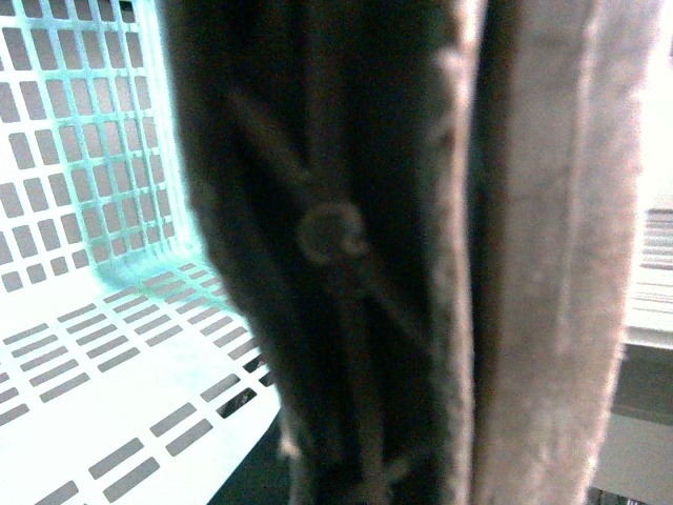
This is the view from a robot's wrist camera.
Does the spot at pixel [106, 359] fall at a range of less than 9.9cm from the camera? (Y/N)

N.

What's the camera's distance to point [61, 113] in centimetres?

24.9cm.

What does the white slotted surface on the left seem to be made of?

It seems to be made of plastic.

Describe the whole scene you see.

A large, dark object with lighter brownish-grey edges fills the middle of the view, very close and blurry. To its left is a white surface with rows of slots and holes, with a pale teal grid in the upper part. On the right there are pale areas with some grey stripes.

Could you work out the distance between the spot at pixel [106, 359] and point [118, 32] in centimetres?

19.8cm.

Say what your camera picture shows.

A blurry, dark object with brownish-grey edges looms close to the camera in front of a white, slotted basket-like surface and a pale teal grid.

